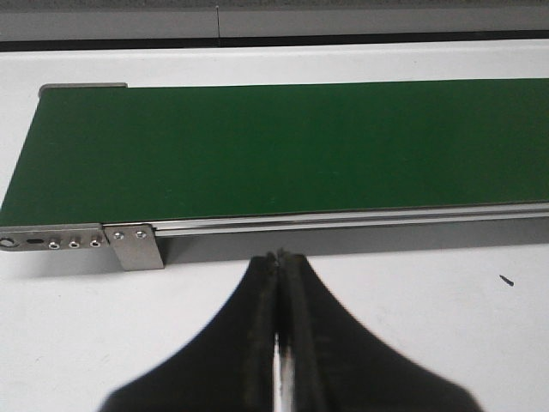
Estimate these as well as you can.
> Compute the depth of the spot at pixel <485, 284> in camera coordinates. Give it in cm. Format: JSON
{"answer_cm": 36.9}
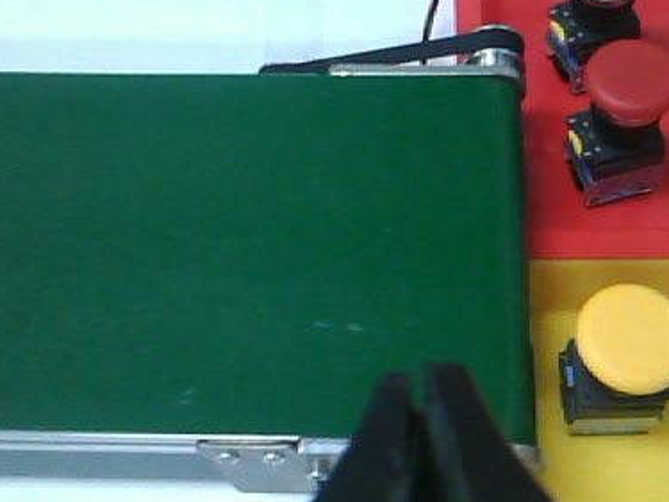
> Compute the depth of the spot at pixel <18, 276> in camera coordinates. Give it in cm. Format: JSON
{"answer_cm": 33.0}
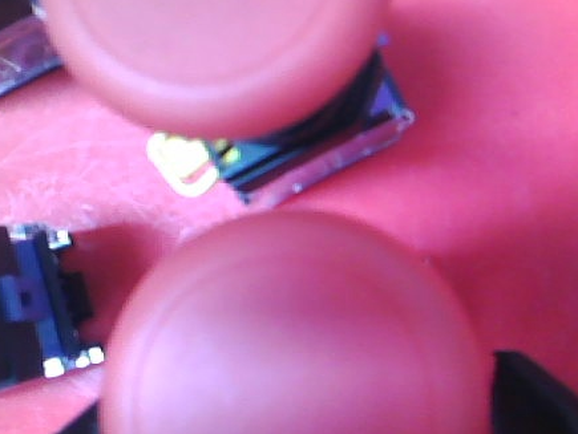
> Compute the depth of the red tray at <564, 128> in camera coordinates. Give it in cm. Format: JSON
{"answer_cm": 13.6}
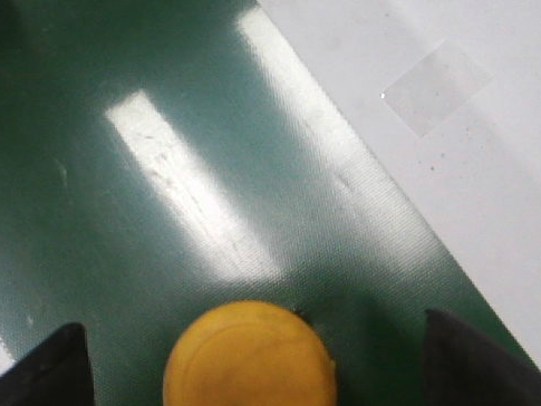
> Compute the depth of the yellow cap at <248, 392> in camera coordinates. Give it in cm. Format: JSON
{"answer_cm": 13.2}
